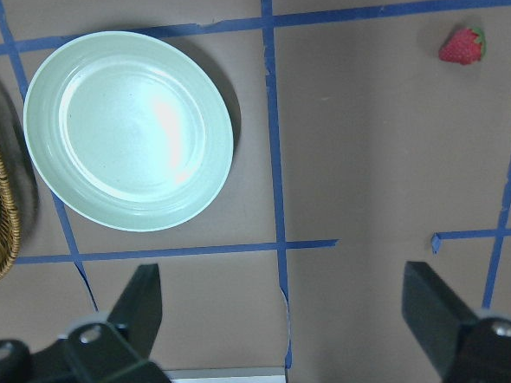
[request] Is the plate @ <128, 126> on the right-hand or left-hand side of the strawberry @ <465, 48> in this picture?
[reply] left
[request] Toward the plate @ <128, 126> in the image: is the strawberry @ <465, 48> moved up or down?
[reply] down
